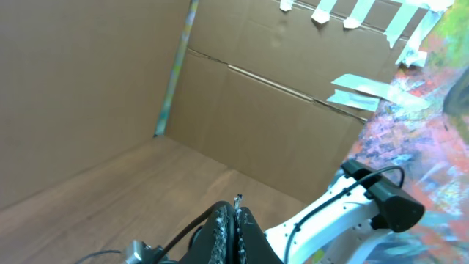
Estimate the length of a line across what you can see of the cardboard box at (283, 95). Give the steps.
Real size ≈ 78.9 cm
Edges: (185, 62), (362, 123)
Apparent size = √((362 - 185)² + (123 - 62)²) = 187 px
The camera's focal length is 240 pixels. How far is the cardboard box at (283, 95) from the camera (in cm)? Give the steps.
Distance from the camera = focal length · real size / apparent size = 240 · 78.9 / 187 = 101.3 cm
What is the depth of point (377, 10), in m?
0.82
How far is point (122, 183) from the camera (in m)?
0.80
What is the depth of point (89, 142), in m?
0.77
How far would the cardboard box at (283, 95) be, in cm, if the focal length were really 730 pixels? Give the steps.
Distance from the camera = focal length · real size / apparent size = 730 · 78.9 / 187 = 308.0 cm
